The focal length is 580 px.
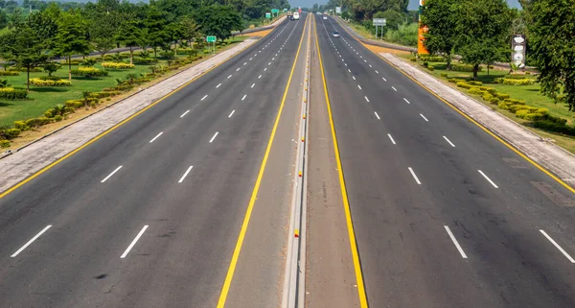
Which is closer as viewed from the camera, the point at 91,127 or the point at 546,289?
the point at 546,289

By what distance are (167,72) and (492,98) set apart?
122 ft

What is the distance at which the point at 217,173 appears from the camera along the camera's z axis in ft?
88.0

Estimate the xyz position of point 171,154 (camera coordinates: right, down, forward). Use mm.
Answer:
(-6073, 50, 30062)

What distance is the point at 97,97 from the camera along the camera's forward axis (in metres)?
48.0

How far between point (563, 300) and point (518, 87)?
5148 centimetres

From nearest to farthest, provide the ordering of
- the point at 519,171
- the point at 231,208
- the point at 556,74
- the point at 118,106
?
the point at 231,208
the point at 519,171
the point at 556,74
the point at 118,106

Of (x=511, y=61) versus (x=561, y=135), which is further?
(x=511, y=61)

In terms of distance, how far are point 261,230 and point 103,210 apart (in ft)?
20.9

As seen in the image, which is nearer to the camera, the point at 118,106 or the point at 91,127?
the point at 91,127

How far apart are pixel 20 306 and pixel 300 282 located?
717 cm

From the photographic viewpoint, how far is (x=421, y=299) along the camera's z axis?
594 inches

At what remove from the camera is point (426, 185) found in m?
25.2

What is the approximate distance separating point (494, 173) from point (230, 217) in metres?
13.6

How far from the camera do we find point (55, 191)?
79.0ft

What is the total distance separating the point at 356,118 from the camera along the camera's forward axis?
4044cm

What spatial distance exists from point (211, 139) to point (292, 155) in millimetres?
6209

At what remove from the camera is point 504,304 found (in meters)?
14.9

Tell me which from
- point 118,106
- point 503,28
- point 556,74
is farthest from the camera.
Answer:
point 503,28

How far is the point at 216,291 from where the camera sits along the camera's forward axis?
15406 mm

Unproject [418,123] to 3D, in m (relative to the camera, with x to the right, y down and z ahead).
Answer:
(8.86, -2.08, 39.03)

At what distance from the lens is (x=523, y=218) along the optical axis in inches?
845

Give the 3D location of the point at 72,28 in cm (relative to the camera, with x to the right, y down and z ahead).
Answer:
(-2459, -1435, 6588)
